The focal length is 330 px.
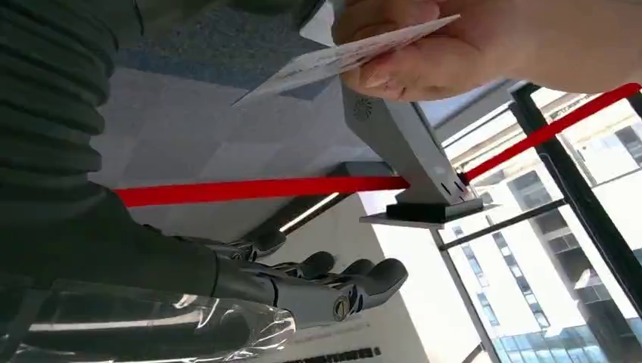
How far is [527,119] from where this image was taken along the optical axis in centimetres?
299.8

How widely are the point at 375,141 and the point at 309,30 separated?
0.63 metres

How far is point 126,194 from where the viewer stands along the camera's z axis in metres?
0.60

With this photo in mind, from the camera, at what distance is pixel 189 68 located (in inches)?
57.60

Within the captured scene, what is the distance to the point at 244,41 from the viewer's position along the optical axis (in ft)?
4.71

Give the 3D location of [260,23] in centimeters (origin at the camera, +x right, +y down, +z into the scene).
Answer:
(-25.7, -67.8, 137.7)

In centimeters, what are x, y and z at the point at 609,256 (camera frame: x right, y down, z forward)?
(224.1, 56.8, 252.2)

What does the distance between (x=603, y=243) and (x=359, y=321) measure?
215.6 centimetres

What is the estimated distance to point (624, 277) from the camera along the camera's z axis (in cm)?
246.0

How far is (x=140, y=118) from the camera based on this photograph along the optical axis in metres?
1.65

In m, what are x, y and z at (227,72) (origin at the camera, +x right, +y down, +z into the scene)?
(-0.455, -0.537, 1.578)

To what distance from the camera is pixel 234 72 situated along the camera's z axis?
5.211ft

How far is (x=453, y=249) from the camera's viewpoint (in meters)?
3.65

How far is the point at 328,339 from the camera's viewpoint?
3.50 metres

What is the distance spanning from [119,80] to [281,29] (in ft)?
2.38
